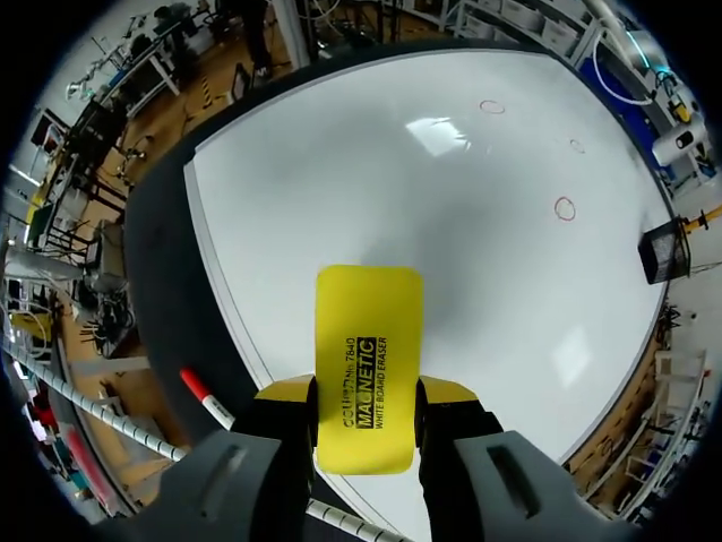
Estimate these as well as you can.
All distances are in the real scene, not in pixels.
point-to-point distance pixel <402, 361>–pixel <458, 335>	0.104 m
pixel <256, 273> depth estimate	0.194 m
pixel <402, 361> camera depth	0.091 m
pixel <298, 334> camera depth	0.182 m
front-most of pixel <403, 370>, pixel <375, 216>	pixel <403, 370>
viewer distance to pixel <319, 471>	0.155 m
